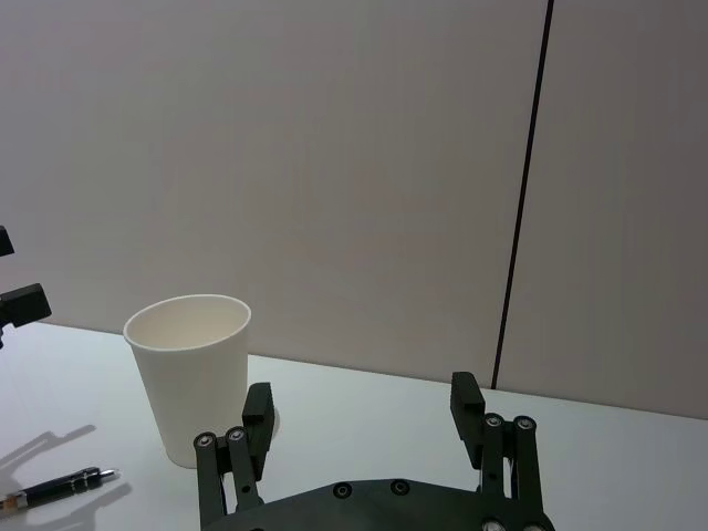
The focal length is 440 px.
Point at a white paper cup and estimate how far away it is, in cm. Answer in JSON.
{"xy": [195, 392], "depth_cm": 29.9}
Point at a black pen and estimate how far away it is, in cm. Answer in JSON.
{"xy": [84, 480], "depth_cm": 32.0}
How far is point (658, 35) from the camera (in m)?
0.306
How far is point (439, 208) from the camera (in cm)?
38.9
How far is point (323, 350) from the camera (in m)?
0.471
